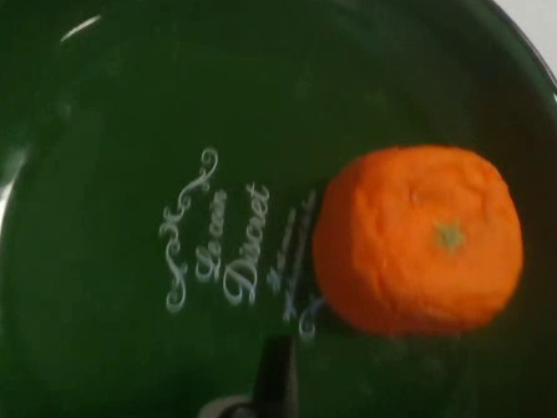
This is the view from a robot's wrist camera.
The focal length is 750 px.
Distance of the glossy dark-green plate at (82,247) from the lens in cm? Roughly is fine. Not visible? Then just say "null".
25

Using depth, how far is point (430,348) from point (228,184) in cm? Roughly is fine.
9

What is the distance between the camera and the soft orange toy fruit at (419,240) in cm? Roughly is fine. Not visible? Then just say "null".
21

